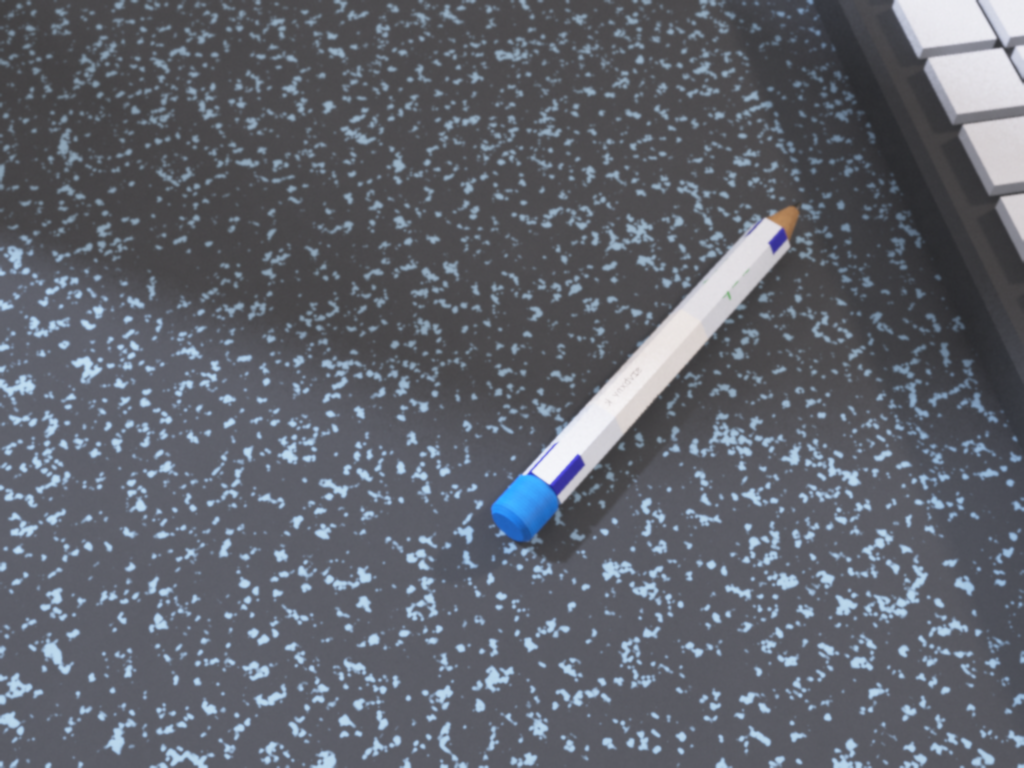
<question>Please report the distance between the lens and the pencil at [641, 379]. (in millimetres) Format: JSON</question>
<answer>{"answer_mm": 229}</answer>
<question>Please report the distance between the lens and the spot at [483, 760]. (in millimetres) Format: JSON</question>
<answer>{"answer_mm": 200}</answer>
<question>Please report the distance between the lens and the spot at [723, 393]. (in millimetres) Format: JSON</question>
<answer>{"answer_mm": 237}</answer>
<question>Please report the distance between the lens and the spot at [991, 275]. (in millimetres) Format: JSON</question>
<answer>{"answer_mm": 235}</answer>
<question>Please report the distance between the lens and the spot at [405, 104]. (in millimetres) Format: JSON</question>
<answer>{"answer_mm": 277}</answer>
<question>Please report the distance between the lens and the spot at [380, 39]. (in millimetres) Format: JSON</question>
<answer>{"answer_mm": 288}</answer>
<question>Give the depth of the spot at [517, 500] relative to the camera. (in millimetres) Format: JSON</question>
<answer>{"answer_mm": 215}</answer>
